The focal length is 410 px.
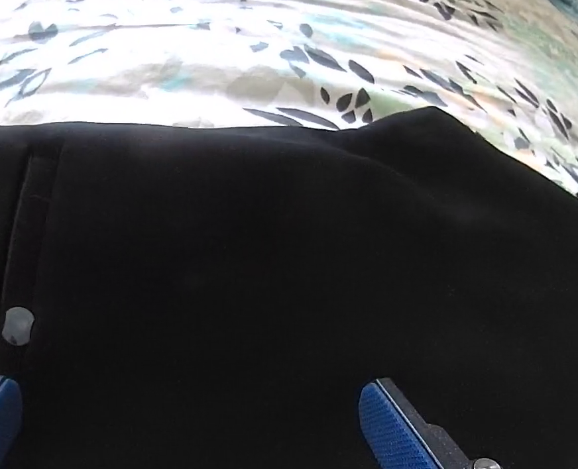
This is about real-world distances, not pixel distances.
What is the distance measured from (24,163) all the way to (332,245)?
0.111 m

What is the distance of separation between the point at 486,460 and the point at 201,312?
0.295ft

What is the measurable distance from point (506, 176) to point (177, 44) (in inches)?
9.25

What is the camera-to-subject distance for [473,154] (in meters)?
0.208

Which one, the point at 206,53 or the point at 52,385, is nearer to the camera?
the point at 52,385

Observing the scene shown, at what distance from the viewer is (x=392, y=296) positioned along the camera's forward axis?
152mm

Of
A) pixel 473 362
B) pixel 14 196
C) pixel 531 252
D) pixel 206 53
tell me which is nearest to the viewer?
pixel 14 196

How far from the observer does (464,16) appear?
493 mm

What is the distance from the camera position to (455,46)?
0.385 metres

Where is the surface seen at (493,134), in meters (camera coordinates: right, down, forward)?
(0.165, -0.078, 0.288)

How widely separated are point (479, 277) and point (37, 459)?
0.599ft

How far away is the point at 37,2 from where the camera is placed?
12.10 inches

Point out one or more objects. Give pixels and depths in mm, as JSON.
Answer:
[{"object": "leaf-print bedspread", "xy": [193, 23], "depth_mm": 296}]

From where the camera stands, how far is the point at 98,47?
0.258 m

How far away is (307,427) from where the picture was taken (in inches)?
4.66

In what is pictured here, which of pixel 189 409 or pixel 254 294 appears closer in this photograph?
pixel 189 409

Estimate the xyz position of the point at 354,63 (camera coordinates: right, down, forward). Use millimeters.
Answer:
(56, -130, 295)

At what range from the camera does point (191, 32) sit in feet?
0.932
